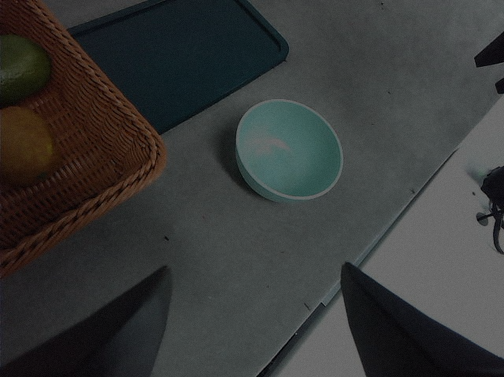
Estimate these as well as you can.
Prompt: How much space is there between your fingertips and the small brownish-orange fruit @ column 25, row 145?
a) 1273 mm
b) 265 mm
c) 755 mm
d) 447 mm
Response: b

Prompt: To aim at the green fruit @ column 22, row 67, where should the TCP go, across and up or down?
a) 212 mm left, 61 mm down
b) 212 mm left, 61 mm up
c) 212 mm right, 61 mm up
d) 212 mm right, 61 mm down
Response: b

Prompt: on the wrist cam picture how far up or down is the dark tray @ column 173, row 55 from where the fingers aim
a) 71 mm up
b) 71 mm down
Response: a

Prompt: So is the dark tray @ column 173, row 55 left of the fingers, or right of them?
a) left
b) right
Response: a

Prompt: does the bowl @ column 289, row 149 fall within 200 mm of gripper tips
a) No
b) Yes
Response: a

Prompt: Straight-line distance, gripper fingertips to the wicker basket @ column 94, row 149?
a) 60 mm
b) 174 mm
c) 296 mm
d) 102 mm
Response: c

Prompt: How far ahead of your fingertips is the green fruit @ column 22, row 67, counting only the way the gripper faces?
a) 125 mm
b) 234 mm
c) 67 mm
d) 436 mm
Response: b

